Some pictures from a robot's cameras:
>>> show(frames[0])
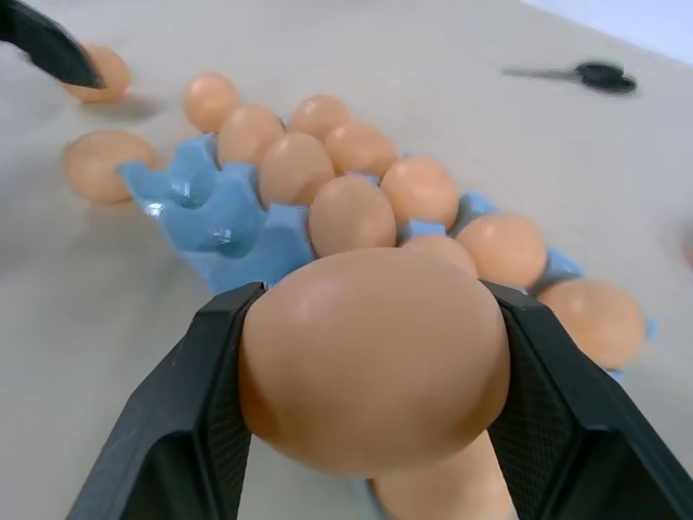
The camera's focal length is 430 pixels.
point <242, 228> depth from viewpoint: 22.8 centimetres
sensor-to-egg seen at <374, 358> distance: 6.8 centimetres
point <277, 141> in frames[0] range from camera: 23.9 centimetres
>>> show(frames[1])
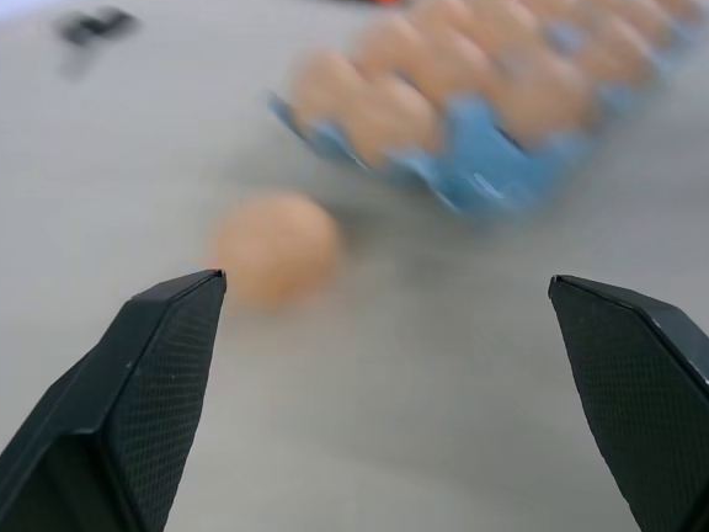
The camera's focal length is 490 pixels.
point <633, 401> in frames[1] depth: 7.3 centimetres
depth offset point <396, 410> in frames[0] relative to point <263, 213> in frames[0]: -16.2 centimetres
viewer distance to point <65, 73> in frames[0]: 22.0 centimetres
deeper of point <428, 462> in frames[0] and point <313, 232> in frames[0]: Point <313, 232> in frames[0]
